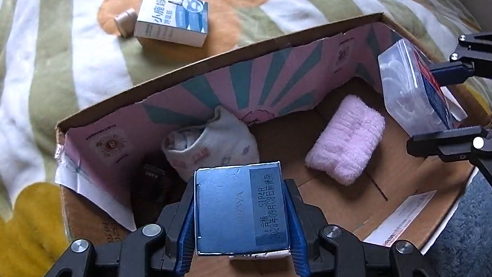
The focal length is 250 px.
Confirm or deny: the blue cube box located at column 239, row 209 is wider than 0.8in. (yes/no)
yes
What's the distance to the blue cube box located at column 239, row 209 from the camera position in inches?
3.7
